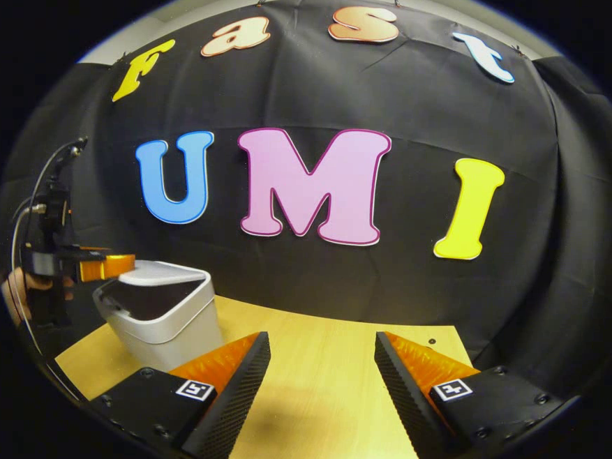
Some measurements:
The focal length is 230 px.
Camera distance of the light wooden table at (321, 403)?
[A] 57.0 centimetres
[B] 23.5 centimetres
[C] 15.1 centimetres
[D] 36.6 centimetres

[D]

quick check: the white bin at (174, 330) or the spot at pixel (310, 398) closer to cam?
[A] the spot at pixel (310, 398)
[B] the white bin at (174, 330)

[B]

distance camera the spot at pixel (469, 109)
[A] 37.0 centimetres
[B] 112.2 centimetres
[C] 64.4 centimetres
[D] 21.2 centimetres

[A]

how much deeper in the frame is the spot at pixel (229, 275) than the spot at pixel (255, 110)
[A] 13.5 centimetres
[B] 24.0 centimetres

[B]

distance camera the spot at pixel (442, 228)
[A] 109.5 centimetres
[B] 50.0 centimetres

[B]

Depth of the spot at pixel (345, 375) from the viewer?
[A] 46.2 centimetres
[B] 66.6 centimetres
[C] 32.0 centimetres

[A]

Is distance camera to the spot at pixel (403, 153) smaller than 100 centimetres?
[A] No
[B] Yes

[B]

